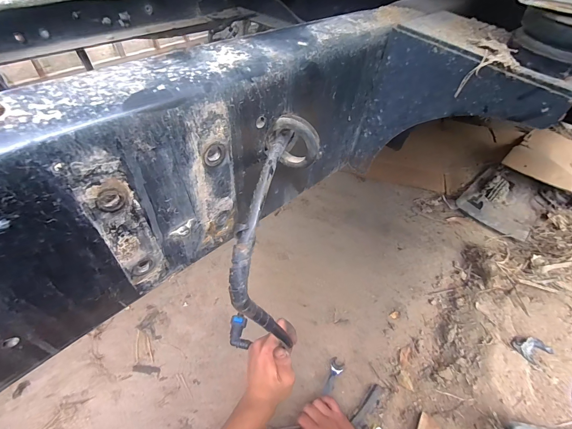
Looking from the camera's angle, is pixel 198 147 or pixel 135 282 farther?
pixel 135 282

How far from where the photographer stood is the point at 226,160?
230mm

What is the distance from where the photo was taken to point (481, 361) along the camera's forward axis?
680mm

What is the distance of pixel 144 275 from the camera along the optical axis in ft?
0.795

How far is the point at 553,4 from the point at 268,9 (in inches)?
33.58

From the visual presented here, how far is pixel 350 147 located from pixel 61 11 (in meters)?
0.738

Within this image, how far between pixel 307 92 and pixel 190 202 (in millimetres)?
132

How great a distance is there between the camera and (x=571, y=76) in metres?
0.204

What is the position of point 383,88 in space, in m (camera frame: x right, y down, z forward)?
(0.099, -0.128, 0.303)

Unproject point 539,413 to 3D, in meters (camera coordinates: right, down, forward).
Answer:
(0.507, 0.397, 0.594)

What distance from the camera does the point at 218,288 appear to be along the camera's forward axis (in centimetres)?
85.4

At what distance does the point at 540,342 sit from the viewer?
69.5 centimetres

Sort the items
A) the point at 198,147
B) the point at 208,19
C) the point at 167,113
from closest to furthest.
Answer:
the point at 167,113 < the point at 198,147 < the point at 208,19

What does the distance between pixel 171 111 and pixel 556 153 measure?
1.830m

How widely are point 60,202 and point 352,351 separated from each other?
73.8cm

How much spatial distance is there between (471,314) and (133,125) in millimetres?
898

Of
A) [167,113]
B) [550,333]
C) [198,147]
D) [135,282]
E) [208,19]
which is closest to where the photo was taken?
[167,113]

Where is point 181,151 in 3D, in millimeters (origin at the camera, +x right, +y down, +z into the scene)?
(-69, -41, 195)

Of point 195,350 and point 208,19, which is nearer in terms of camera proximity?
point 195,350

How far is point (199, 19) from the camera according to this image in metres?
0.859

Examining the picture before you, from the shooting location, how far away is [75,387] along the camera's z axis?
685 mm

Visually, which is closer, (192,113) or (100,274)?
(192,113)

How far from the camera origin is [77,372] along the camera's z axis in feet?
2.349
